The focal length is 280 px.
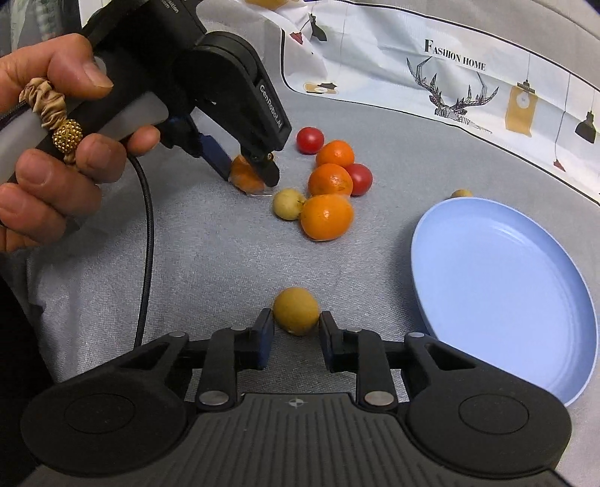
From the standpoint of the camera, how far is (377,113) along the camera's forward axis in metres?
0.386

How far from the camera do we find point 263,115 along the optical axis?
0.478 ft

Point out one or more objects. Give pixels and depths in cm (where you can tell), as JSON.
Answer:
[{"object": "wrapped orange", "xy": [242, 174], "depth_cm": 23.9}, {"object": "empty blue plate", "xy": [503, 277], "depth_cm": 19.3}, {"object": "yellow-brown fruit", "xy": [296, 310], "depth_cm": 13.6}, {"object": "printed white cloth", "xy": [450, 75], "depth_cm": 39.9}, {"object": "small yellow fruit", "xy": [461, 194]}]

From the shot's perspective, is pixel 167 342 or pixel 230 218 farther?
pixel 230 218

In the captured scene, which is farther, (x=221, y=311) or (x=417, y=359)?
(x=221, y=311)

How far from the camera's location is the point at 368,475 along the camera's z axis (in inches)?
1.39

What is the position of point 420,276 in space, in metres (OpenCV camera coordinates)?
(0.086, 0.017, 0.185)

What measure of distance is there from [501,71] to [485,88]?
0.057 meters

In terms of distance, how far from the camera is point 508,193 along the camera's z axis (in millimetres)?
277

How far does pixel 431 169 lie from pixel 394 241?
0.461ft

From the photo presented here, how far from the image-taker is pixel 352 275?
20.0cm

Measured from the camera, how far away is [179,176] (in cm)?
27.0

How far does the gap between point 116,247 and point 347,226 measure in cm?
20.0

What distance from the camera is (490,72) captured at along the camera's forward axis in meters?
0.357

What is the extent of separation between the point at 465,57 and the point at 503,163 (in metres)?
0.248

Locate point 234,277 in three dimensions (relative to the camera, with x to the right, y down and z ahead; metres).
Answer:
(-0.046, 0.018, 0.196)

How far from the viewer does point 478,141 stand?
351mm

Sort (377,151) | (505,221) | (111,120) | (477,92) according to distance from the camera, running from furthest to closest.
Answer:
(477,92)
(377,151)
(505,221)
(111,120)
